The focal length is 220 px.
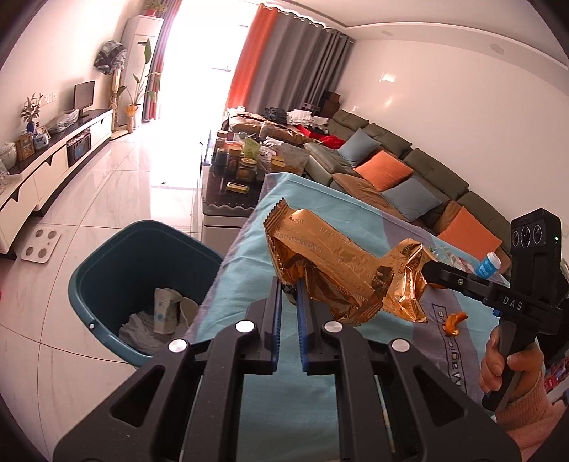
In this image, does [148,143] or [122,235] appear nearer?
[122,235]

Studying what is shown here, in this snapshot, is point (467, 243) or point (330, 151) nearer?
point (467, 243)

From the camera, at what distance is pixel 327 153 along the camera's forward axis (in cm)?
211.5

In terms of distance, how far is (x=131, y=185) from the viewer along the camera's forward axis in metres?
1.371

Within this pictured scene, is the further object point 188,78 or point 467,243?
point 188,78

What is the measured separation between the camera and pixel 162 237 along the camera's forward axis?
29.1 cm

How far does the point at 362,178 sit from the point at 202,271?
6.253ft

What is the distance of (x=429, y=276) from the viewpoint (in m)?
0.194

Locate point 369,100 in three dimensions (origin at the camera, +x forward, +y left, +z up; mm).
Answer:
(2621, -1167, 1862)

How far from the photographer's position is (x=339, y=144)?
2470mm

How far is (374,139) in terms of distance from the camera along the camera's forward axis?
219.1 cm

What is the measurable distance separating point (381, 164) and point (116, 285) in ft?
6.905

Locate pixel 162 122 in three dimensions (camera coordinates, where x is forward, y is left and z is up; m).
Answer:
(2.743, 1.992, 1.678)

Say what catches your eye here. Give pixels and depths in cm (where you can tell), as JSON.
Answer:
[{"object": "sofa", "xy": [436, 172], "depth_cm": 159.8}, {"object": "small white bottle", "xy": [490, 265]}, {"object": "teal bin", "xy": [117, 256], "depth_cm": 25.1}, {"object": "TV cabinet", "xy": [53, 149]}, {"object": "crumpled gold wrapper", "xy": [320, 249], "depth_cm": 14.0}]

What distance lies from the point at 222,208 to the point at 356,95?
3.157 metres

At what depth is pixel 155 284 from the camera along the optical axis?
12.21 inches

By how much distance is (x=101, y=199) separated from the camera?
112.6 centimetres

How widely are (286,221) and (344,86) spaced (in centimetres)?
395.7
